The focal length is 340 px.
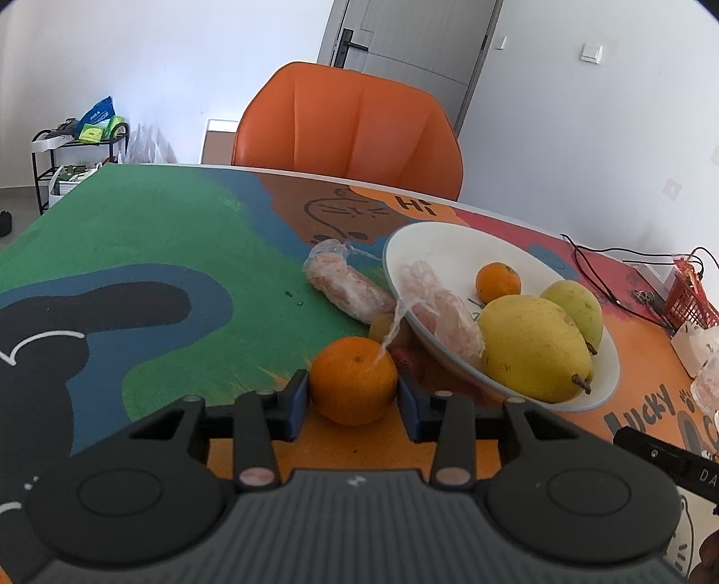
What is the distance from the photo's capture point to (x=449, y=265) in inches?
10.92

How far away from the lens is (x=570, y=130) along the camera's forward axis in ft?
3.081

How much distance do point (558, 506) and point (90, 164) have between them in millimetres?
1990

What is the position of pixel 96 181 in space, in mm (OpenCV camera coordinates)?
(-310, -141, 292)

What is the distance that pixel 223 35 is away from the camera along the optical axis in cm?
119.0

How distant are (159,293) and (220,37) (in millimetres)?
1745

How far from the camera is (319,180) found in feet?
1.373

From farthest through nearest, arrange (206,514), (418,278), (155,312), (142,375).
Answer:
(418,278) → (155,312) → (142,375) → (206,514)

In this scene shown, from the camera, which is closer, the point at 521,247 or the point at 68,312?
the point at 68,312

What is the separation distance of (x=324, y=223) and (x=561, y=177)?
1.126m

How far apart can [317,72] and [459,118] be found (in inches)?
56.31

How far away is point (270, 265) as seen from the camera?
0.808 ft

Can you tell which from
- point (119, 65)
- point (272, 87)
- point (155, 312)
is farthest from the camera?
point (119, 65)

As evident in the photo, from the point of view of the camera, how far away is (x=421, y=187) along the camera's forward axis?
673mm

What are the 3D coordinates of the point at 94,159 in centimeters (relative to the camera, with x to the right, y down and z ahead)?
(-141.9, -76.2, 127.5)

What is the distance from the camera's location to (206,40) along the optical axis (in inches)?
46.50

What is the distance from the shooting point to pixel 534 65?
3.528 feet

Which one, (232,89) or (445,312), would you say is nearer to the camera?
(445,312)

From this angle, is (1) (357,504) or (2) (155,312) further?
(2) (155,312)

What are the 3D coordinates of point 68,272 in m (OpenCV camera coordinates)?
(-0.213, -0.020, 0.179)

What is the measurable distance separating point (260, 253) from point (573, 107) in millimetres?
1312

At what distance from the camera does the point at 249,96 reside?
145.2 centimetres

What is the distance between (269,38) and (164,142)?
805 mm
